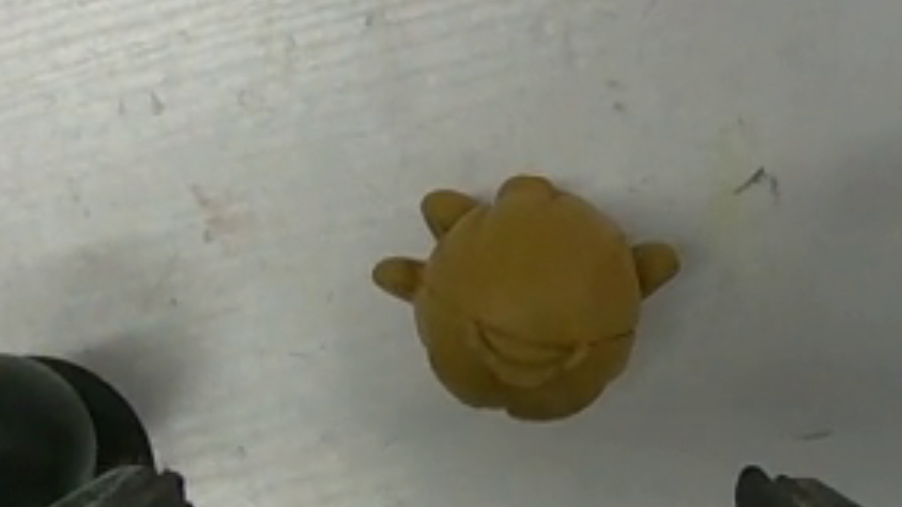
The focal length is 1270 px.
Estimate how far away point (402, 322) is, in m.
0.241
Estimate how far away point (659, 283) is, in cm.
21.9
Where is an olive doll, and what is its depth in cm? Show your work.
Location: (531, 300)
Endpoints: (456, 399), (568, 193)
Span in the image = √((568 - 456)² + (399 - 193)²) = 234 px
Actual span ≈ 3.7 cm
Distance = focal length · actual span / span in the image = 1270 · 3.7 / 234 = 20.1 cm
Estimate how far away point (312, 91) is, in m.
0.236
